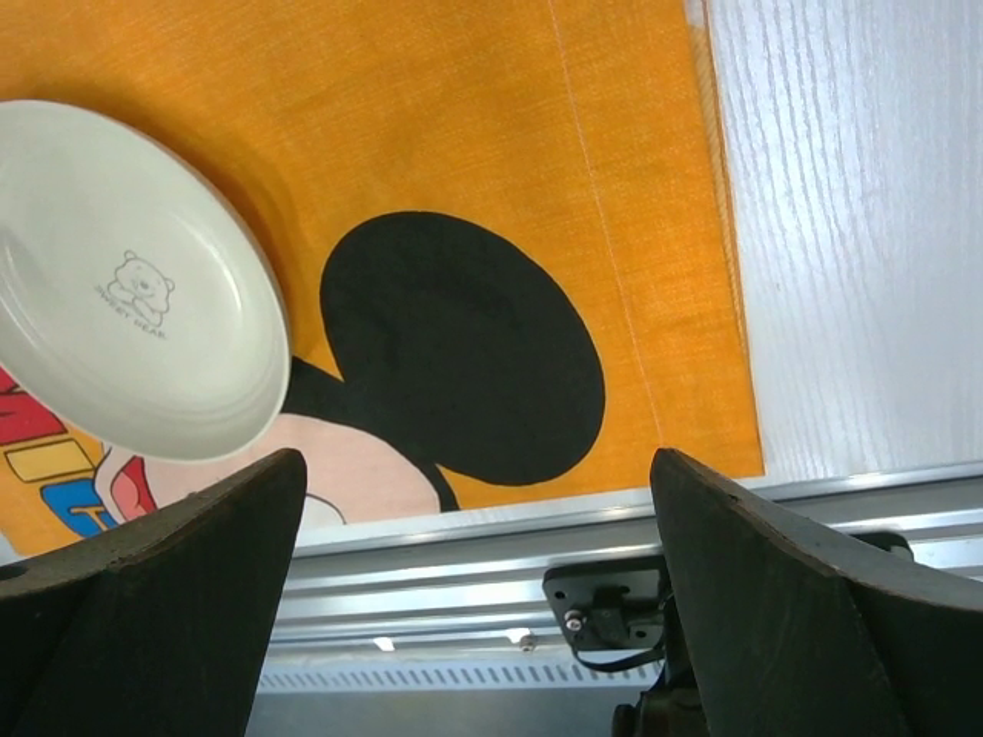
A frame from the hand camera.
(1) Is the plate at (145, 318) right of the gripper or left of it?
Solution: left
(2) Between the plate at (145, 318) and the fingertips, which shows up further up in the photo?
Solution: the plate at (145, 318)
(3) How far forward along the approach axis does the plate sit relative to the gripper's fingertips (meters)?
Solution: 0.157 m
